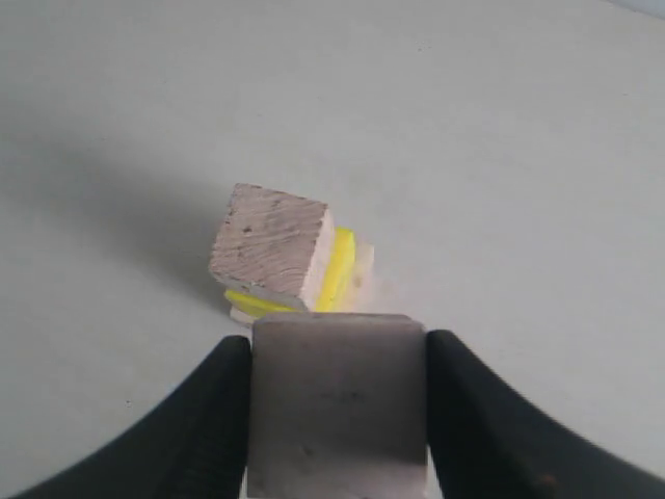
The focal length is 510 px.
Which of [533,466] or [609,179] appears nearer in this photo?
[533,466]

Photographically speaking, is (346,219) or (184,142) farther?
(184,142)

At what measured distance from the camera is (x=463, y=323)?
1.360ft

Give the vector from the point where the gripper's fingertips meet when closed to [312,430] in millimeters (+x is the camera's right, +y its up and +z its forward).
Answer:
(-4, 3, -43)

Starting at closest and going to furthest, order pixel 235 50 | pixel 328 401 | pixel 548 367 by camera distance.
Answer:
pixel 328 401, pixel 548 367, pixel 235 50

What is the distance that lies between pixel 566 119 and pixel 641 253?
133 mm

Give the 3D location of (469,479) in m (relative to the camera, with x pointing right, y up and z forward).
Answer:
(0.017, -0.031, 0.064)

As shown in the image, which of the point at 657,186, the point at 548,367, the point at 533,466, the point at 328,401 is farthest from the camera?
the point at 657,186

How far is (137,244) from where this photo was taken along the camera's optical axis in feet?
1.493

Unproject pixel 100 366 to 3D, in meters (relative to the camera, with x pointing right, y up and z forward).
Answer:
(-0.190, -0.113, 0.425)

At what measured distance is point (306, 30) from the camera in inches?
20.18

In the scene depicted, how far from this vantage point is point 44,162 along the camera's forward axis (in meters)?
0.486

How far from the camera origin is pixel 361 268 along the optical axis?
353mm

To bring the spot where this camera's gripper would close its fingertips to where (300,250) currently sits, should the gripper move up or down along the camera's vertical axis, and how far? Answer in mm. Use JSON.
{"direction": "up", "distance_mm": 24}

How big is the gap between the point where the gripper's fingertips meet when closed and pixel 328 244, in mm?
158

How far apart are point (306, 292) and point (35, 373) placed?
307 mm

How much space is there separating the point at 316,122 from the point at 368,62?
0.080 meters

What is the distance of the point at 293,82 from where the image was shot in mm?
495

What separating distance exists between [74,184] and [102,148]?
4.2 centimetres

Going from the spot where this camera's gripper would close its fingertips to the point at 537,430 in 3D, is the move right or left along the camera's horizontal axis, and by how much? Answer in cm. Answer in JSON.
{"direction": "right", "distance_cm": 2.8}

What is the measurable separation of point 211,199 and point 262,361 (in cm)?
37.3

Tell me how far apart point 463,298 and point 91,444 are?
318 mm

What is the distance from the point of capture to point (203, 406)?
84 millimetres

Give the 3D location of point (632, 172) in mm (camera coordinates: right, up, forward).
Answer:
(260, 49, 446)

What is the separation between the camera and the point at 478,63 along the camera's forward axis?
0.489 m

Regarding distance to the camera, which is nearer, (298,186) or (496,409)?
(496,409)

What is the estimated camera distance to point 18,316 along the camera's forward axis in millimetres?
443
